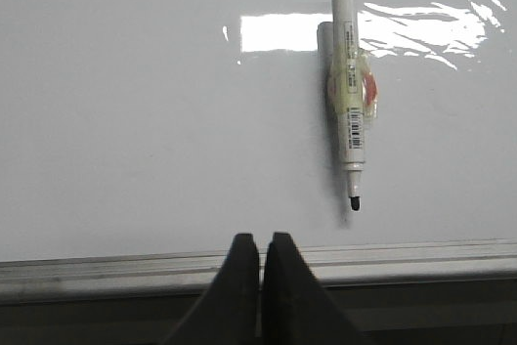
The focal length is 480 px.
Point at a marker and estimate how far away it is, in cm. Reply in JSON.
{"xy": [345, 84], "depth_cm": 28.3}
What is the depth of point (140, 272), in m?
0.271
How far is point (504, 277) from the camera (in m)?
0.280
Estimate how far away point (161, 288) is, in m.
0.269
